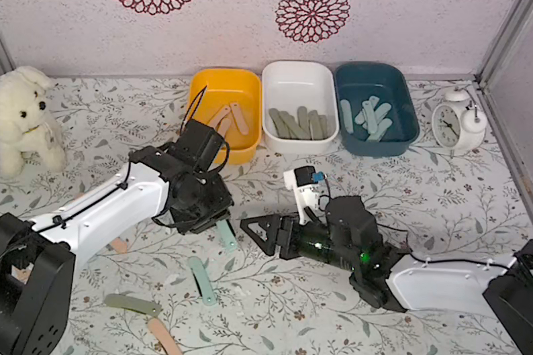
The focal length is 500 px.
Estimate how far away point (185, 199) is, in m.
0.67
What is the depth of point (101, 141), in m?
1.12
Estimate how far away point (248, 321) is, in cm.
86.6
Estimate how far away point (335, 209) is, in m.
0.71
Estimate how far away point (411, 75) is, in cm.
127.3
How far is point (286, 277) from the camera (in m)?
0.92
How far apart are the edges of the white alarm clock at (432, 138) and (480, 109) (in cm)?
13.5
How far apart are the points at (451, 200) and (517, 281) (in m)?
0.56
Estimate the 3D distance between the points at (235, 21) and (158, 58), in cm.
21.7
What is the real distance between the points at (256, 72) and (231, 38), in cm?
11.1
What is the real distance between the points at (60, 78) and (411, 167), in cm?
85.5
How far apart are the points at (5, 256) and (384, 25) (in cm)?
96.7
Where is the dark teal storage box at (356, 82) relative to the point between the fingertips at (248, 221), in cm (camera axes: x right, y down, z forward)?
27.2, -26.6, 33.4
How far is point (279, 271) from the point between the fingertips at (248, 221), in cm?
14.2
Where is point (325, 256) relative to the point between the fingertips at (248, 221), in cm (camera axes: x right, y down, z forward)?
11.2, 3.6, -9.5
